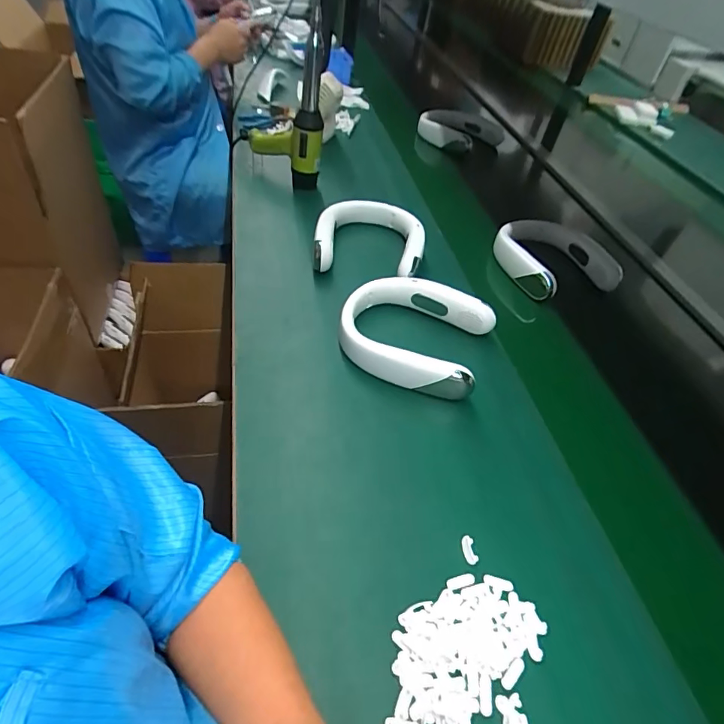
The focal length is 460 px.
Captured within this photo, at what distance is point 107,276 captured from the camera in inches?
39.96

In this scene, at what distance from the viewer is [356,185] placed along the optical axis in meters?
0.971

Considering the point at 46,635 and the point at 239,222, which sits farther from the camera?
the point at 239,222

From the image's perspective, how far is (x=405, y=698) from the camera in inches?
14.79

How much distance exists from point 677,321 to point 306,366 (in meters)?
1.496

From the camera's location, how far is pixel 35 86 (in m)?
0.634

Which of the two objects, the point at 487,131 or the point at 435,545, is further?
the point at 487,131

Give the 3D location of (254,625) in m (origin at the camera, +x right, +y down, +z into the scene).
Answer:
(-0.077, 0.190, 0.328)

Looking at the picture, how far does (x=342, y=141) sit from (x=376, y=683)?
0.910m

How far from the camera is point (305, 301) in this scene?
0.675m

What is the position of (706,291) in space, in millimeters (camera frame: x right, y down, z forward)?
(1048, -216, 1387)

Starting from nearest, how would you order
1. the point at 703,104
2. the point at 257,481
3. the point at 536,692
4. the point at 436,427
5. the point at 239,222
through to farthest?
the point at 536,692 < the point at 257,481 < the point at 436,427 < the point at 239,222 < the point at 703,104

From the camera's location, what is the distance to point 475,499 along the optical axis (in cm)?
50.7

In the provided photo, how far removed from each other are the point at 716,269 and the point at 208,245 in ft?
4.803

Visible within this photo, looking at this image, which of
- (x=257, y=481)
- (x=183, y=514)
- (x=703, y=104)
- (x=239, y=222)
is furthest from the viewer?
(x=703, y=104)

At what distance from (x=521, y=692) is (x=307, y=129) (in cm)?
76.7

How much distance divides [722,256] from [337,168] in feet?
3.837

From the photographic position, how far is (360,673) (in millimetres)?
384

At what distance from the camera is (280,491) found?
1.603 ft

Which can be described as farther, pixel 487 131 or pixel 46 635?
pixel 487 131

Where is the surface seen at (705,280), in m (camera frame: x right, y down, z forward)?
(1.041, -0.247, 1.381)

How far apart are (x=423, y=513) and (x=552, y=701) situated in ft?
0.622

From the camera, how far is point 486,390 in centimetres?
61.4
